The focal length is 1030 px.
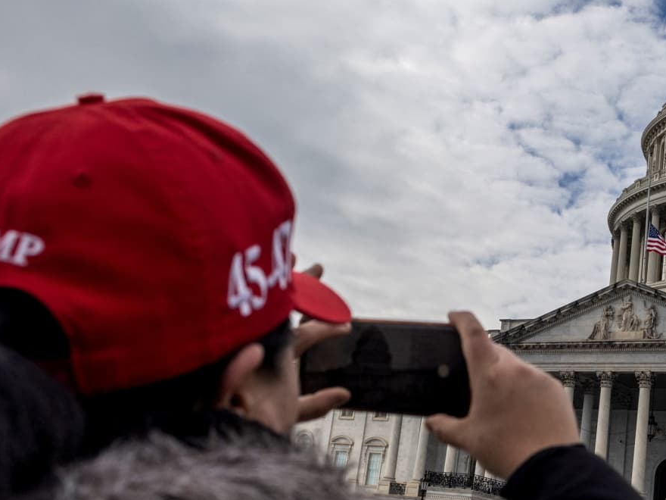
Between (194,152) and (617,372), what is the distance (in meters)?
52.6

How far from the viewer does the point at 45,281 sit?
5.38 ft

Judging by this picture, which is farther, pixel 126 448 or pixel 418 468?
pixel 418 468

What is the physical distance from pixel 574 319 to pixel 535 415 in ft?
177

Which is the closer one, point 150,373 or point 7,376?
point 7,376

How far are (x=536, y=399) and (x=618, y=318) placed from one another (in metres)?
52.4

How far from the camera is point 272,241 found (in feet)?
6.20

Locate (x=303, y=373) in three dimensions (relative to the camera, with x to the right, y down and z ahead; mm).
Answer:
(-66, 283, 2384)

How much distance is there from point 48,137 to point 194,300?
1.18ft

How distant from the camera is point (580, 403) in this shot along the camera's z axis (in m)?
57.1

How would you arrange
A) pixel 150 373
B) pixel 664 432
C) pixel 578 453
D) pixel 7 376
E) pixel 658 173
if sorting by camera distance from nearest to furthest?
pixel 7 376, pixel 150 373, pixel 578 453, pixel 664 432, pixel 658 173

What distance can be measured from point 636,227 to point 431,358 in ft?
235

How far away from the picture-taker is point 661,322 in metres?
50.9

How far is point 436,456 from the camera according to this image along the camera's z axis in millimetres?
62627

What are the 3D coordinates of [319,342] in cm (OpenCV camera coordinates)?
(-3, 21, 234)

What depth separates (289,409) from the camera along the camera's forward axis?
1.99 metres

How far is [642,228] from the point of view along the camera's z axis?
2781 inches

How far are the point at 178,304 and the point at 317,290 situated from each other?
657mm

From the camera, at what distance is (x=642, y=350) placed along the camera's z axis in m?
51.3

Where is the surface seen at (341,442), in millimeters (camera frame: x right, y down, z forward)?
(595, 12378, 66719)

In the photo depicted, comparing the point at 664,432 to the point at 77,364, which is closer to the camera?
the point at 77,364

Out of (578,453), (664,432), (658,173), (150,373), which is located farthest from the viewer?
(658,173)

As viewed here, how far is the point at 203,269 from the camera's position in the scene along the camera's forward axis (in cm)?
172
